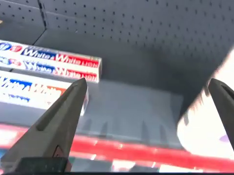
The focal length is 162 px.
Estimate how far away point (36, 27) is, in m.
0.473
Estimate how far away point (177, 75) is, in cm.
43.3
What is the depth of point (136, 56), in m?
0.459
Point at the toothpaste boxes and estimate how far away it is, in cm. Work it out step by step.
Position in the image: (49, 61)
Edges: (42, 72), (46, 48)
Span in pixels = sqrt((46 - 42)^2 + (72 - 48)^2) = 24 px
Real span ≈ 5.4 cm
Distance = focal length * real span / span in pixels = 162 * 5.4 / 24 = 36.5 cm
